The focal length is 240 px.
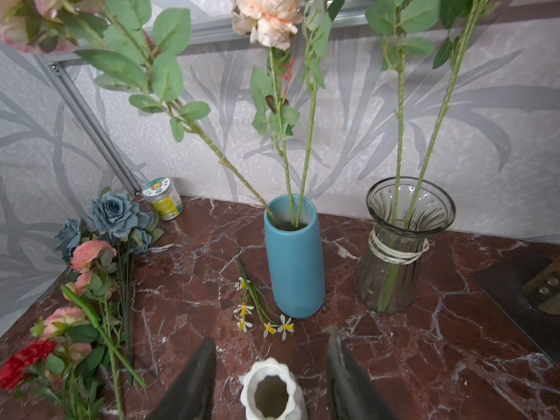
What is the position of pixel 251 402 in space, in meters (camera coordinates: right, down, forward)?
(-0.027, 0.168, 0.219)

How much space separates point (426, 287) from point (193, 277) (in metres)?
0.475

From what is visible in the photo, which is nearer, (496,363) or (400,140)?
(400,140)

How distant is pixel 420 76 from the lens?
392mm

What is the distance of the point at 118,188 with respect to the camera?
77.2cm

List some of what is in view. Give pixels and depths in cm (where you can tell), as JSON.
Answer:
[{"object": "glass vase", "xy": [399, 247]}, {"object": "daisy sprig", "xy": [260, 313], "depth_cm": 45.3}, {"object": "white vase", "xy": [270, 391], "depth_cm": 24.5}]

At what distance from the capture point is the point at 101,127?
0.667m

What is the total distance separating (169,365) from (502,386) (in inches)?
20.26

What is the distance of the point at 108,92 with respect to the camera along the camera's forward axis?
580 mm

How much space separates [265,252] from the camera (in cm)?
55.1

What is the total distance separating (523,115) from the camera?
38.8 cm

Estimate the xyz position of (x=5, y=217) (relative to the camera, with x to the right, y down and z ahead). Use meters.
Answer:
(-0.641, 0.017, 0.518)

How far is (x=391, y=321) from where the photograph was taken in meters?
0.418

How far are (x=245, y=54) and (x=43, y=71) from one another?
52.4 cm

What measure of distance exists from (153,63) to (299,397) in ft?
1.084

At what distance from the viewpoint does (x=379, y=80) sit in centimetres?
41.2

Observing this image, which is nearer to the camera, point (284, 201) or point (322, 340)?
point (284, 201)
